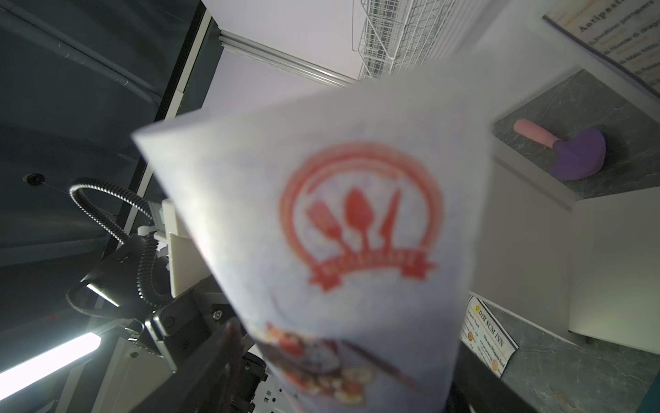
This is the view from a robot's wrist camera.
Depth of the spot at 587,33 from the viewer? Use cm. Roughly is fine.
Approximately 17 centimeters.
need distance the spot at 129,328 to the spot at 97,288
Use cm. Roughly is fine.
Approximately 4 centimeters.
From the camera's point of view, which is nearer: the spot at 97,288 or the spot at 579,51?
The spot at 579,51.
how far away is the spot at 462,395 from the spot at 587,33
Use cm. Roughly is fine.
Approximately 24 centimeters.
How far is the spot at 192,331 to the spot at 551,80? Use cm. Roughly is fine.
Approximately 69 centimeters.
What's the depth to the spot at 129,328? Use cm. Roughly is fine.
Approximately 22 centimeters.
